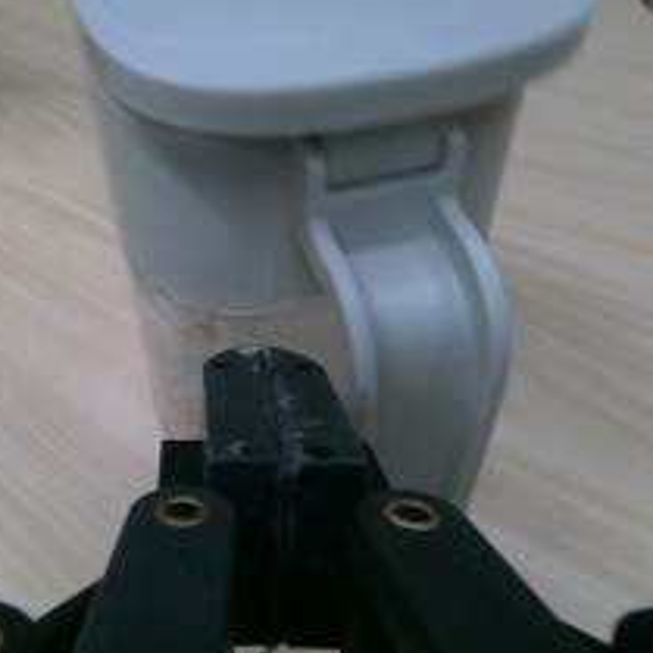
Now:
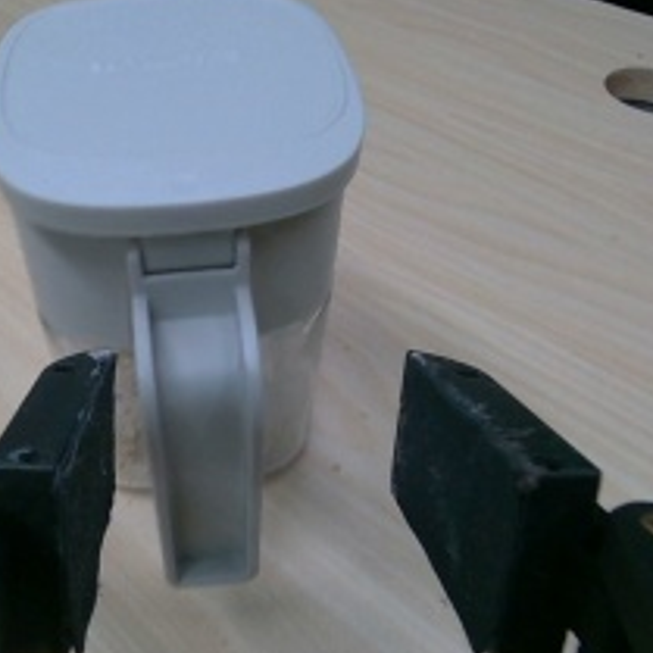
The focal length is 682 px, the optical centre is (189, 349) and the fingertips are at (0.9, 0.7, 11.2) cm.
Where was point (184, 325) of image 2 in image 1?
[378, 256]
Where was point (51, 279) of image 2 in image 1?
[165, 226]
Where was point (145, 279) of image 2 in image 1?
[331, 196]
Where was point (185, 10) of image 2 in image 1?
out of view
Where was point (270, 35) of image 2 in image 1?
out of view
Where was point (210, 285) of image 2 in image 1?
[403, 200]
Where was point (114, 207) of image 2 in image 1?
[306, 87]
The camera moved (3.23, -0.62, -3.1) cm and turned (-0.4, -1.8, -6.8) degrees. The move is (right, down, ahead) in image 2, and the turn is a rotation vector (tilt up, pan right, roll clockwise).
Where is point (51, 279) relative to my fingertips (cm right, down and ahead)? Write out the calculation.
Same point in image 1: (165, 226)
Lens distortion: small
Corrected for the turn = (165, 226) rotated by (0.4, 1.8, 6.8) degrees = (201, 220)
Disparity in x = 201 − 51 = 150 px
Pixels from centre = 201 − 189 = 12 px
Depth = (focal length × move right − pixels from centre × move ahead) ÷ disparity = (682 × 3.23 − 12 × (-3.1)) ÷ 150 = (2202.86 − (-37.2)) ÷ 150 = 2240.06 ÷ 150 = 14.9 cm
Right of the camera = (x − centre x) × depth ÷ focal length = (51 − 189) × 14.9 ÷ 682 = -3.0 cm
Down from the camera = (y − centre y) × depth ÷ focal length = (279 − 349) × 14.9 ÷ 682 = -1.5 cm
Offset = (right, down, depth) − fingertips = (-3.0, -1.5, 14.9) − (0.9, 0.7, 11.2) = (-3.9, -2.2, 3.7) cm
Would the fingertips close on that exact spot? no
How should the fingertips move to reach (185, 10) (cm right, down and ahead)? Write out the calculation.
Same point in image 1: out of view, so can't triangulate
Depth by eye ≈ 16.6 cm
Right of the camera = (x − centre x) × depth ÷ focal length = (185 − 189) × 16.6 ÷ 682 = -0.1 cm
Down from the camera = (y − centre y) × depth ÷ focal length = (10 − 349) × 16.6 ÷ 682 = -8.3 cm
Offset = (right, down, depth) − fingertips = (-0.1, -8.3, 16.6) − (0.9, 0.7, 11.2) = (-1.0, -9.0, 5.4) cm
Would the fingertips close on that exact spot? no
